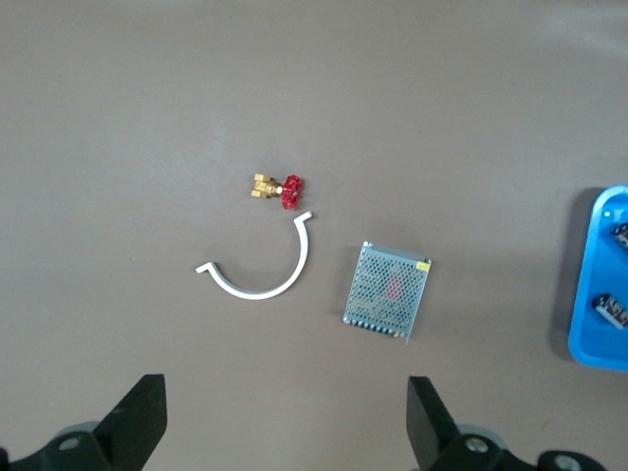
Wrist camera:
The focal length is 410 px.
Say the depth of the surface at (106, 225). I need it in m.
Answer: Around 0.666 meters.
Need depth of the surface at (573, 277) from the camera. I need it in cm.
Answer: Around 61.4 centimeters.
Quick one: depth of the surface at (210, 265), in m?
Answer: Around 0.635 meters.
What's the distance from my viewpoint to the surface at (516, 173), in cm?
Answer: Around 61.0 centimeters.
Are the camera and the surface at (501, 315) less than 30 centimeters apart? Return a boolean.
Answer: False
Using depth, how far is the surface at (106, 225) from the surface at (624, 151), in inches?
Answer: Around 31.6 inches.
